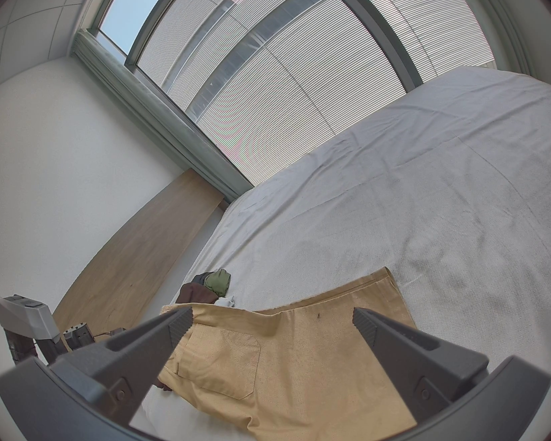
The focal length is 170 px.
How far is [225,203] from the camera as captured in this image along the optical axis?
4.858 feet

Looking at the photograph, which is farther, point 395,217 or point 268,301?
point 268,301

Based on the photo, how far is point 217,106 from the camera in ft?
3.660

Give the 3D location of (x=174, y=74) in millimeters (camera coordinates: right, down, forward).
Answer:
(-795, -1164, 999)

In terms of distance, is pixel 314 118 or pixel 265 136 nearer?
pixel 314 118

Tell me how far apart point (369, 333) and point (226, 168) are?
138.5 cm

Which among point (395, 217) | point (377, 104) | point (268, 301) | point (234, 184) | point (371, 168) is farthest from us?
point (234, 184)

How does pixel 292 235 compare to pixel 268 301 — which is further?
pixel 292 235

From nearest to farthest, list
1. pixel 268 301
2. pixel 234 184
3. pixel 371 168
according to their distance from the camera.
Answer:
pixel 268 301, pixel 371 168, pixel 234 184

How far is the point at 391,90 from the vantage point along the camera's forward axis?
79.3cm

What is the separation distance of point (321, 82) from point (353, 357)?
1257mm

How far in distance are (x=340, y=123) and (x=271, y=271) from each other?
104.7cm

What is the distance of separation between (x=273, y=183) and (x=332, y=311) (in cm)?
88.3

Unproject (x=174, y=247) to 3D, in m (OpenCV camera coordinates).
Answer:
(-0.646, 0.169, 1.005)

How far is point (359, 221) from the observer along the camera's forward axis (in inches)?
14.54

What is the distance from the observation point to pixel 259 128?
3.814 feet

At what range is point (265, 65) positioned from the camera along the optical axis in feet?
2.879

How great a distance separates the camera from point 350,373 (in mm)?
175

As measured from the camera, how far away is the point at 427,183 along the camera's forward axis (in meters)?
0.290

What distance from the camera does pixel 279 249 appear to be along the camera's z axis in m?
0.514

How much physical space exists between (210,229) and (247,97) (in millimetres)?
987

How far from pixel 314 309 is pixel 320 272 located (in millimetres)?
84

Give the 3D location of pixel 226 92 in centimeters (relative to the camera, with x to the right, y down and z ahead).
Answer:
(-34.7, -90.6, 104.0)
